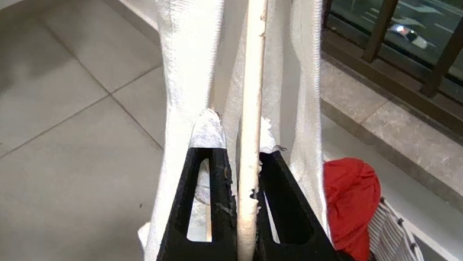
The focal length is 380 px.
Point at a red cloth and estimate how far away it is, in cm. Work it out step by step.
Location: (352, 184)
Edges: (351, 158), (351, 256)
Apparent size = 256 - 158 = 98 px
Actual size ~ 14.8 cm
Depth = focal length * actual size / apparent size = 380 * 14.8 / 98 = 57.4 cm
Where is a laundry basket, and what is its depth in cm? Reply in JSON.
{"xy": [394, 248], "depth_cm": 57.4}
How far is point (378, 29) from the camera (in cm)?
72.2
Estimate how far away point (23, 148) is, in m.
1.19
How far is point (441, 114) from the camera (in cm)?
69.4
